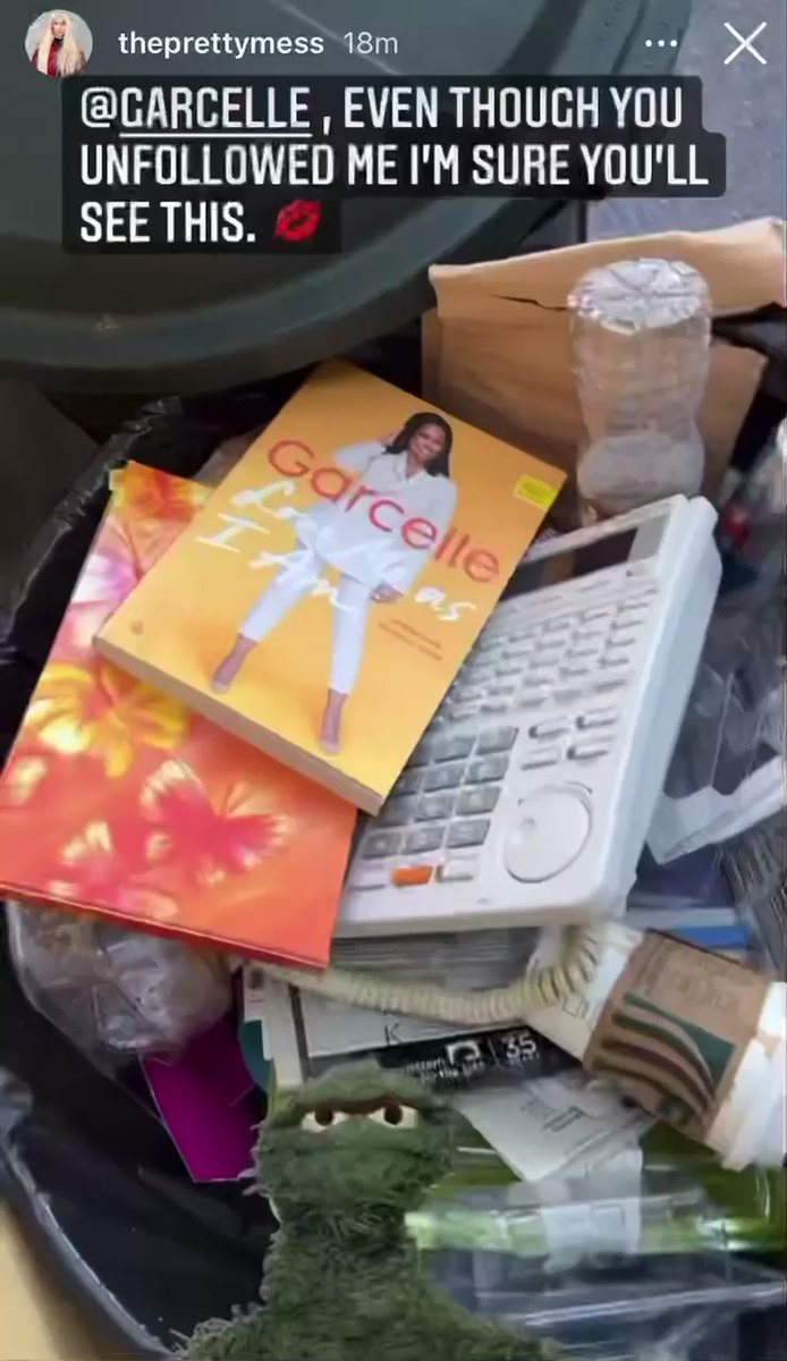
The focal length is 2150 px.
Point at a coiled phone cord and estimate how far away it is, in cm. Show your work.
Position in the image: (449, 1000)
Edge pixels: (267, 973), (591, 975)
Span in pixels = sqrt((591 - 267)^2 + (975 - 973)^2) = 324 px
Real span ≈ 17.5 cm
Distance from the camera = focal length * real span / span in pixels = 2150 * 17.5 / 324 = 116.1 cm
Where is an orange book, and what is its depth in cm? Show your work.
Position in the image: (338, 581)
Edge pixels: (211, 716), (476, 430)
Span in pixels = sqrt((476 - 211)^2 + (716 - 430)^2) = 390 px
Real span ≈ 22.5 cm
Distance from the camera = focal length * real span / span in pixels = 2150 * 22.5 / 390 = 124.0 cm
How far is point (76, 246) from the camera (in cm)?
120.9
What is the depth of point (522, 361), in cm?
128.5
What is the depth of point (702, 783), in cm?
121.1
